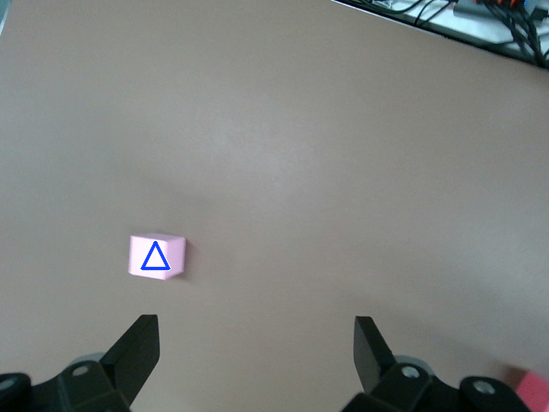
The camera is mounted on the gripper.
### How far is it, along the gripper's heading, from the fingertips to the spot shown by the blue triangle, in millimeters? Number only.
345

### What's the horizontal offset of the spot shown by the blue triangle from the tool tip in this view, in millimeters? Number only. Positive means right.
-178

